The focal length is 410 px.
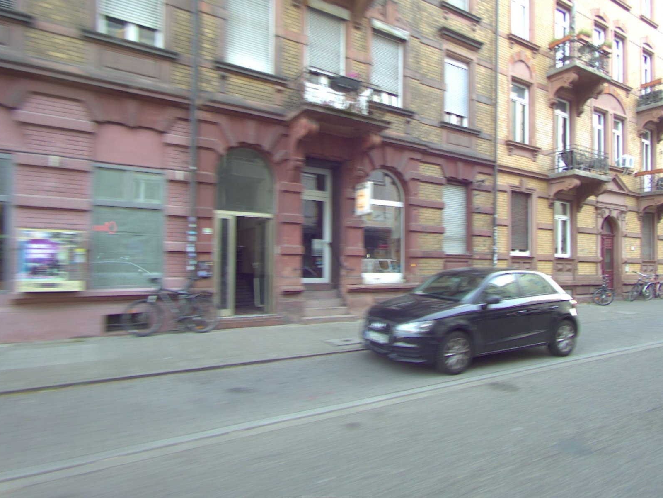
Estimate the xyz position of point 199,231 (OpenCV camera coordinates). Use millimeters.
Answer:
(-2706, -347, 8324)

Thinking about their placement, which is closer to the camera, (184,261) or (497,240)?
(184,261)

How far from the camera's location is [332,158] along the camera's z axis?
10.3m

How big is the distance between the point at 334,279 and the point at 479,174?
603 centimetres

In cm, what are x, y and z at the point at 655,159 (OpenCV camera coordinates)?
(1517, -400, 1922)

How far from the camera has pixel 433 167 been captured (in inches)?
468

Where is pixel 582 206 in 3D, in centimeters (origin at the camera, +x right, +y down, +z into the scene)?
(978, -159, 1595)

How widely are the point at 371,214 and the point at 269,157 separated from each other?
370 centimetres

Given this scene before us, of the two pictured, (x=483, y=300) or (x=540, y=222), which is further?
(x=540, y=222)

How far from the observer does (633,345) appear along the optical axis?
7355 mm

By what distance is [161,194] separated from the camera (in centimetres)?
812

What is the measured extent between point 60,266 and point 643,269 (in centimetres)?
2201

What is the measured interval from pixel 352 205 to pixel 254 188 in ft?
9.70

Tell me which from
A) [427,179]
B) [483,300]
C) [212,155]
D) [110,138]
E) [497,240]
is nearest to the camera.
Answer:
[483,300]

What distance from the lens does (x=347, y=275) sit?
10.2 meters

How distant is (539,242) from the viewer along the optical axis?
14.5 meters

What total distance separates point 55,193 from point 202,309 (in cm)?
326

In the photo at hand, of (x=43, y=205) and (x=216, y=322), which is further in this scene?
(x=216, y=322)

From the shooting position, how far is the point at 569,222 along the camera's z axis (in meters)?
15.6

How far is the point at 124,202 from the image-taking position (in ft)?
25.4

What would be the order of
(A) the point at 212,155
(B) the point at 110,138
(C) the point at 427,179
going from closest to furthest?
(B) the point at 110,138
(A) the point at 212,155
(C) the point at 427,179

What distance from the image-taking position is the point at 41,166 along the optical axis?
23.2ft

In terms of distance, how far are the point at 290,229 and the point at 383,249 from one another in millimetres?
3846
